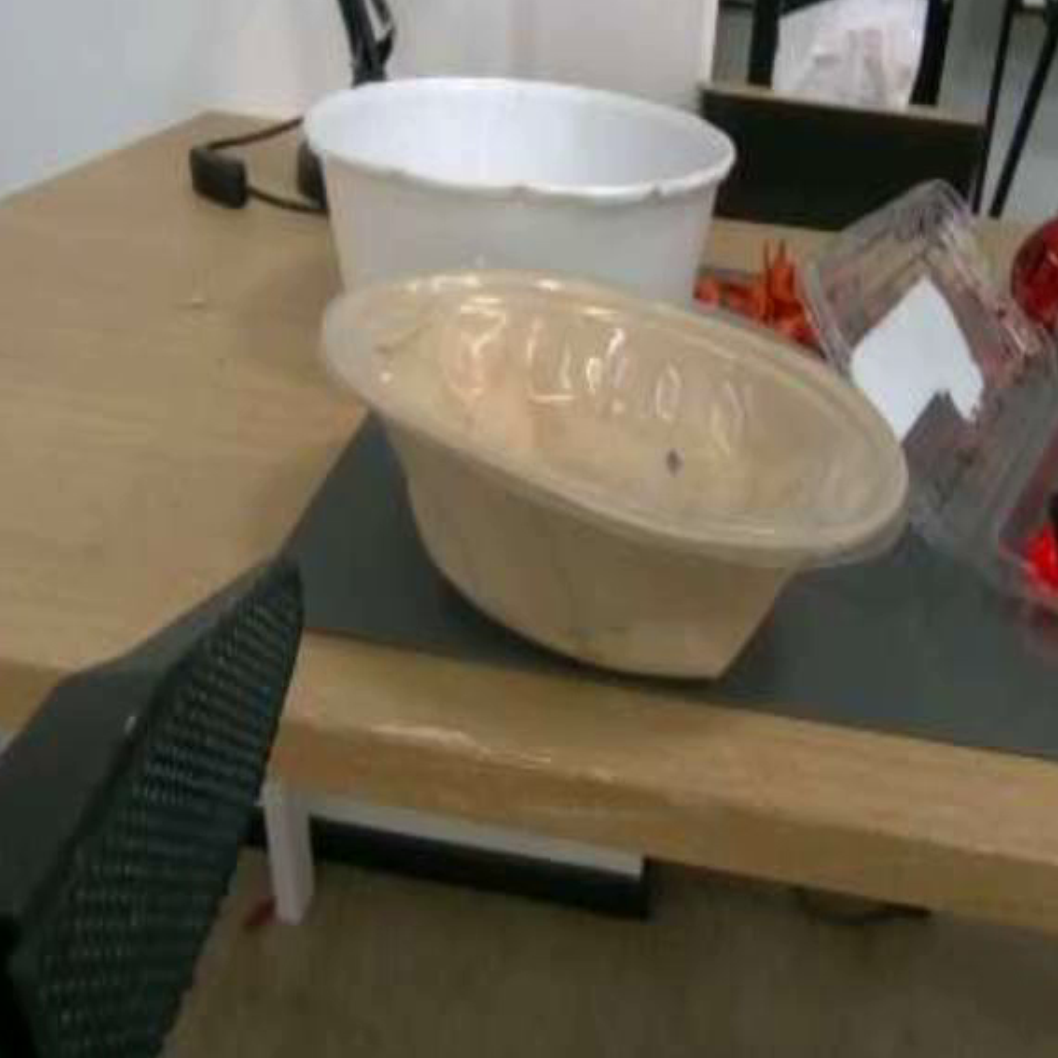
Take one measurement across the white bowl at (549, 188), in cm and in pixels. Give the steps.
Physical span: about 17.4 cm
Edge pixels: (325, 179), (712, 195)
Apparent span = sqrt((712 - 325)^2 + (195 - 179)^2) = 387 px
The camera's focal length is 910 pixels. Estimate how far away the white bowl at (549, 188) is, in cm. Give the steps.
Distance from the camera = focal length * physical span / apparent span = 910 * 17.4 / 387 = 40.9 cm
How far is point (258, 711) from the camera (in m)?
0.103
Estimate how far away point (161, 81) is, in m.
0.855
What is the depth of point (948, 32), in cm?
250.9
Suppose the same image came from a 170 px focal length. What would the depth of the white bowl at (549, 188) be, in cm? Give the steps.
Distance from the camera = focal length * physical span / apparent span = 170 * 17.4 / 387 = 7.6 cm
